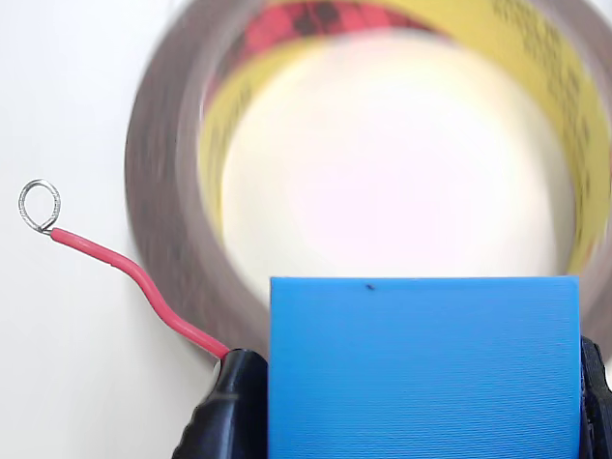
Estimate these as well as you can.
Question: Now find how far pixel x=452, y=108 is from pixel x=379, y=133. Answer in m.
Answer: 0.034

Question: Depth estimate for pixel x=379, y=133, please. Answer in m.
Answer: 0.262

Question: what depth is pixel x=173, y=409 at
Answer in m.
Answer: 0.238

Question: How long would a straight line from pixel x=37, y=439 to pixel x=25, y=435 be? Answer in m.
Answer: 0.006

Question: Where along the depth axis is pixel x=25, y=435, counting from the camera? Answer in m.
Answer: 0.229

